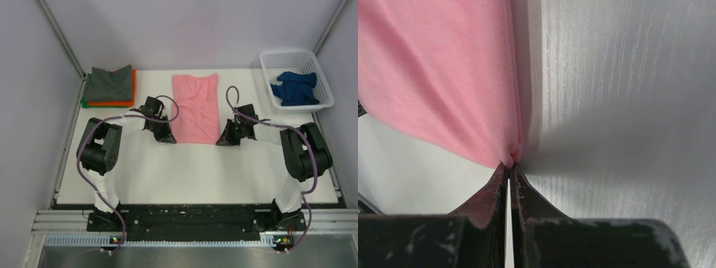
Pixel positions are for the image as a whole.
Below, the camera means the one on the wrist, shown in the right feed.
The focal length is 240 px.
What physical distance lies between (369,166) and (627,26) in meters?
0.395

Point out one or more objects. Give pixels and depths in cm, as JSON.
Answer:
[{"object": "pink cloth", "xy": [430, 73], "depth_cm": 14.5}]

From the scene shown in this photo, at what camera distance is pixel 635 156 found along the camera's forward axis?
10.3cm

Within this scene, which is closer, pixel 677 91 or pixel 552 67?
pixel 677 91

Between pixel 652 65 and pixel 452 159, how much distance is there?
0.506 ft

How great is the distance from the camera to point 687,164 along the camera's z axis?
0.305 ft

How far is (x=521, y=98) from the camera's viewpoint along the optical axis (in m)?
0.121

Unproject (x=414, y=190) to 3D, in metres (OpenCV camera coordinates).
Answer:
(-0.146, 0.068, 0.275)

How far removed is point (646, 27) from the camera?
0.262 feet

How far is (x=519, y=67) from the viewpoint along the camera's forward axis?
113mm

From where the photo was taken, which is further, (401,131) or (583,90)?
(401,131)

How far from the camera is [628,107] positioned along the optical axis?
0.095 metres

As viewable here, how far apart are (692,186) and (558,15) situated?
0.082 m

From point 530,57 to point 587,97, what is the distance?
30 millimetres

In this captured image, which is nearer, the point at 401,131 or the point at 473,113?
the point at 473,113

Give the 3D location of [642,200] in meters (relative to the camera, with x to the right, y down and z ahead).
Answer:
(0.047, 0.029, 0.111)

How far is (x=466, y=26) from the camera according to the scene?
0.112m

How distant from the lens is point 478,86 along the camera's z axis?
0.414 ft
